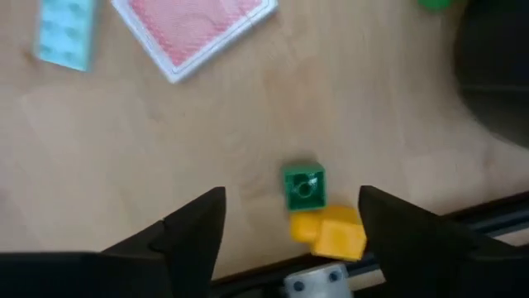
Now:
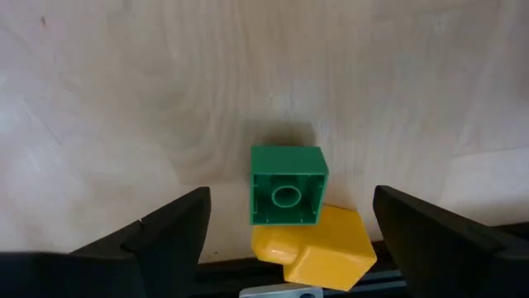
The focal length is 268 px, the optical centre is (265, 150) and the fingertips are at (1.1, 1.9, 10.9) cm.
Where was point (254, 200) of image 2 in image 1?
[289, 201]
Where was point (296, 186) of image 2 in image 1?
[309, 181]
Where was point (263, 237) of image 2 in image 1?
[296, 222]
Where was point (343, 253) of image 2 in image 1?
[345, 225]
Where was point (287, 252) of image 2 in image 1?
[310, 230]
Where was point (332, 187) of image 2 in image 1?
[334, 192]
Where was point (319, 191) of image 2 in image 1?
[322, 183]
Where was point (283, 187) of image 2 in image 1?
[302, 183]
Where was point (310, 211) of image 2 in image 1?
[319, 197]
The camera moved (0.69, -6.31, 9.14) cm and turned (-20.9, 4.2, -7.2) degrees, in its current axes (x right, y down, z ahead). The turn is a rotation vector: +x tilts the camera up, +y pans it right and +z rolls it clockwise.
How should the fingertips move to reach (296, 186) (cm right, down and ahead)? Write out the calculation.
In image 1: (309, 181)
Lens distortion: small
With the camera's turn undone = (309, 181) rotated by (20.9, -4.2, 7.2) degrees = (292, 86)
Parallax in y = 86 − 186 = -100 px
Pixels from centre = 86 − 150 = -64 px
Depth = (focal length × move down − pixels from centre × move ahead) / parallax = (268 × (-6.31) − (-64) × 9.14) / (-100) = (-1691.08 − (-584.96)) / (-100) = -1106.12 / (-100) = 11.1 cm
Right of the camera = (x − centre x) × depth / focal length = (296 − 265) × 11.1 / 268 = 1.3 cm
Down from the camera = (y − centre y) × depth / focal length = (186 − 150) × 11.1 / 268 = 1.5 cm
Offset = (right, down, depth) − fingertips = (1.3, 1.5, 11.1) − (1.1, 1.9, 10.9) = (0.2, -0.4, 0.2) cm
Between the fingers? yes
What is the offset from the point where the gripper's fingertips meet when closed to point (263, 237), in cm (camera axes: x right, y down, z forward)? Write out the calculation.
In image 1: (296, 222)
Lens distortion: small
With the camera's turn undone = (296, 222) rotated by (20.9, -4.2, 7.2) degrees = (273, 125)
Parallax in y = 125 − 237 = -112 px
Pixels from centre = 125 − 150 = -25 px
Depth = (focal length × move down − pixels from centre × move ahead) / parallax = (268 × (-6.31) − (-25) × 9.14) / (-112) = (-1691.08 − (-228.5)) / (-112) = -1462.58 / (-112) = 13.1 cm
Right of the camera = (x − centre x) × depth / focal length = (263 − 265) × 13.1 / 268 = -0.1 cm
Down from the camera = (y − centre y) × depth / focal length = (237 − 150) × 13.1 / 268 = 4.3 cm
Offset = (right, down, depth) − fingertips = (-0.1, 4.3, 13.1) − (1.1, 1.9, 10.9) = (-1.2, 2.4, 2.2) cm
Between the fingers? no
